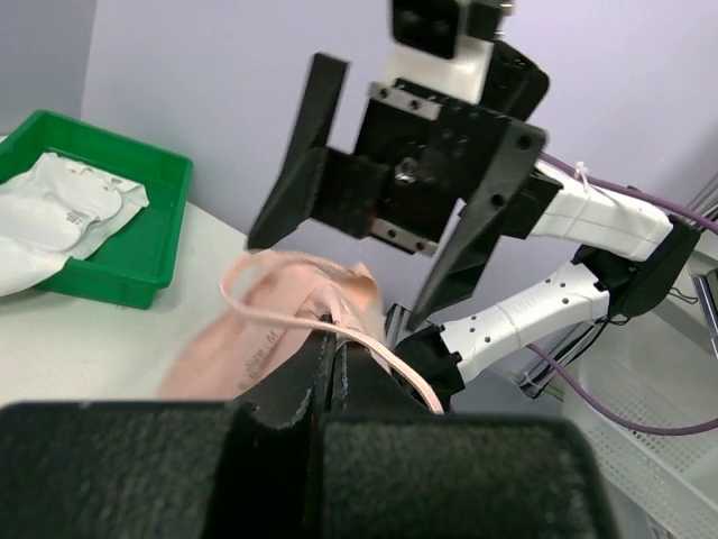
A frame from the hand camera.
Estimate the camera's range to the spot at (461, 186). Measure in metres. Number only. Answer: 0.254
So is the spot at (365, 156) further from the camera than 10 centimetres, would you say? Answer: Yes.
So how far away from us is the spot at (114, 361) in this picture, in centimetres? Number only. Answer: 48.7
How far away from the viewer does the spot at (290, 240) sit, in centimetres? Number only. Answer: 83.8
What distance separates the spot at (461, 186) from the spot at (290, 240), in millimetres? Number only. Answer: 614
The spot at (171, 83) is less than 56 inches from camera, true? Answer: Yes.
